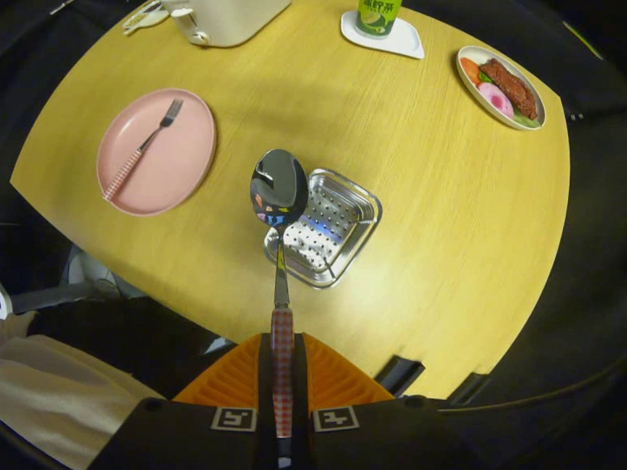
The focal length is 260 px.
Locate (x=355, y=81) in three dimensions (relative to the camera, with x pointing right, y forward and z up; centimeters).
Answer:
(6.6, 31.6, 25.0)

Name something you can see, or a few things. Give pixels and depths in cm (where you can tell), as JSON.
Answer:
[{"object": "fork", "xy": [141, 147], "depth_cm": 29.7}, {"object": "round wooden table", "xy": [433, 200], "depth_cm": 31.2}, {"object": "cream toaster", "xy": [228, 2]}, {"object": "perforated metal cutlery holder", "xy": [345, 217], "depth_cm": 30.9}, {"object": "spoon", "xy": [279, 191], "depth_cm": 17.2}, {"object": "pink plate", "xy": [174, 167], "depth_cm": 30.8}]

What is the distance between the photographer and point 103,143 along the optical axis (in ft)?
0.929

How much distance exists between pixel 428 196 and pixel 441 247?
7.5 centimetres

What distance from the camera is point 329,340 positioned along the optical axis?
311 mm

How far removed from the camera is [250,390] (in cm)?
8.1

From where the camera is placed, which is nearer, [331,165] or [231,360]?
[231,360]

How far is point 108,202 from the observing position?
31.4 centimetres

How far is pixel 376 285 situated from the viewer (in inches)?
12.22

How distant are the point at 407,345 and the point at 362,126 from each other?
33.3cm

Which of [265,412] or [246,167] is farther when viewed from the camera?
[246,167]

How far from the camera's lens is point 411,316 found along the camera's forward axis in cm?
31.1

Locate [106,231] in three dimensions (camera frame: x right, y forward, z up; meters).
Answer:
(-0.313, 0.314, 0.006)

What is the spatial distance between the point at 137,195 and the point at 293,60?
0.324m

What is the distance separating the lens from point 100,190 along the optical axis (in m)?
0.314

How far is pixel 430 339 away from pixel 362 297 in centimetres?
12.6

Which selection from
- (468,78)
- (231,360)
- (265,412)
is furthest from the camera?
(468,78)

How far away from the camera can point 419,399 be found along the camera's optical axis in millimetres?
66
